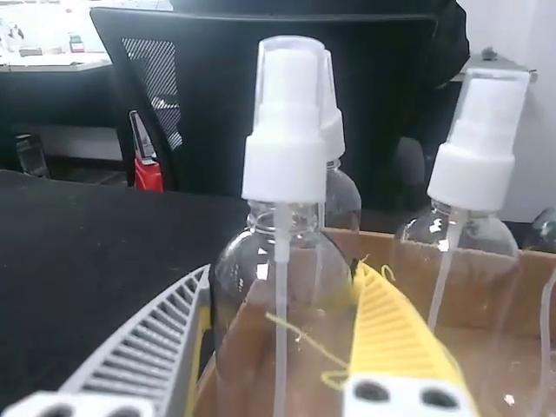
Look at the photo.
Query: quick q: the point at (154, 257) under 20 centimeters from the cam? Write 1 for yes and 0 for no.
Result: 0
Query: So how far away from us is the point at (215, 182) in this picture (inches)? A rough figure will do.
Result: about 24 inches
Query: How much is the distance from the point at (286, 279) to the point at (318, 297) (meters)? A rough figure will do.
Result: about 0.01 meters
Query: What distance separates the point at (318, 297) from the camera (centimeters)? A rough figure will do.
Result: about 11 centimeters
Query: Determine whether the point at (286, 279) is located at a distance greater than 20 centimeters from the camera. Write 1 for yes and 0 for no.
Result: 0
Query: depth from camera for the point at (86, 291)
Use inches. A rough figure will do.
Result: about 10 inches
